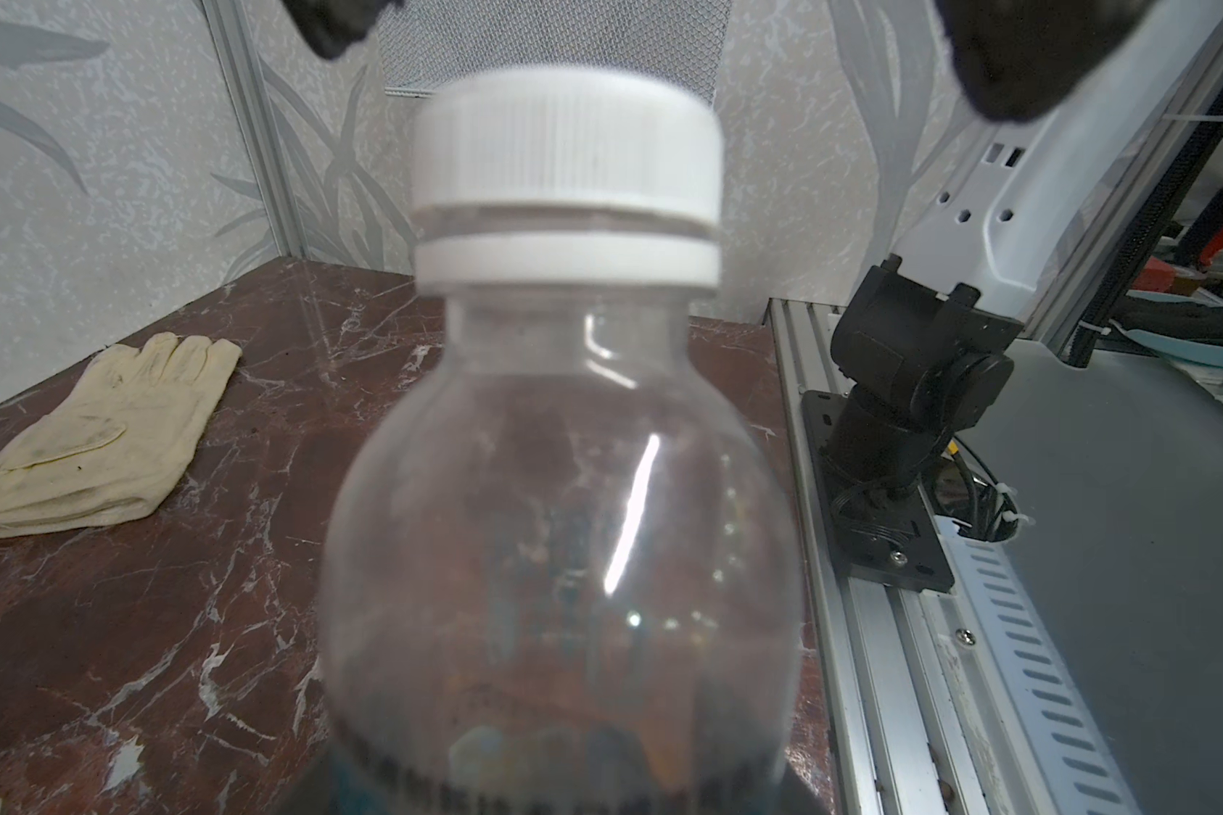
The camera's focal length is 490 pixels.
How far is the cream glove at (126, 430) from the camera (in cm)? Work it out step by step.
Actual size ≈ 23.2 cm
Edge pixels: (23, 534), (217, 340)
Size in pixels = √((217 - 23)² + (534 - 340)²) = 274 px
Distance from the camera = focal length × actual size / size in pixels = 490 × 23.2 / 274 = 41.5 cm
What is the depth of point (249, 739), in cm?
25.0
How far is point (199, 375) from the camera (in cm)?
48.0
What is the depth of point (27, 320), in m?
0.49
